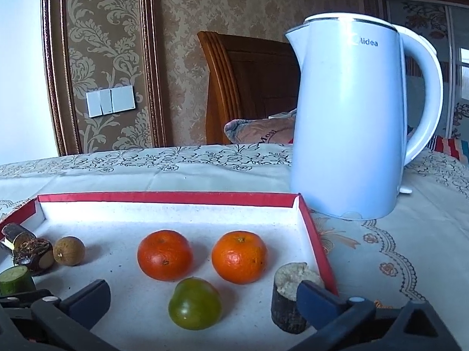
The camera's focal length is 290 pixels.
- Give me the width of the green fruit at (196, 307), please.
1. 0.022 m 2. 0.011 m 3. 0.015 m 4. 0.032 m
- 4
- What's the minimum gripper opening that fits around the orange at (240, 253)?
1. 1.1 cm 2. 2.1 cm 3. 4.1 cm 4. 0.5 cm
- 3
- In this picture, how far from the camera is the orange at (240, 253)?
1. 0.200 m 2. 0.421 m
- 1
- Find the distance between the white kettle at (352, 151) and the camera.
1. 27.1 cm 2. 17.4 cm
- 1
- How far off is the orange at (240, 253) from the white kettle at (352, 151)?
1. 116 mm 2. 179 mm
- 2
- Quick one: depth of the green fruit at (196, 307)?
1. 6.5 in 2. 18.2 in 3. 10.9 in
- 1
